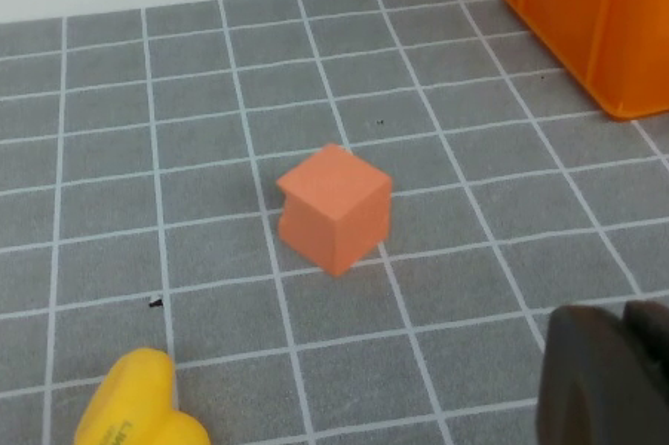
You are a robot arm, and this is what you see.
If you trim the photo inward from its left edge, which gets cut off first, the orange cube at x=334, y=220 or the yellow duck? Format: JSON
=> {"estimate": "the yellow duck"}
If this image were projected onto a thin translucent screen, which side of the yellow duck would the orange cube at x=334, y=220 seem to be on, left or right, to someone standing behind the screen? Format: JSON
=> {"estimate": "left"}
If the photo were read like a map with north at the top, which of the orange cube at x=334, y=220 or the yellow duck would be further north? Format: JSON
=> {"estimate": "the orange cube"}
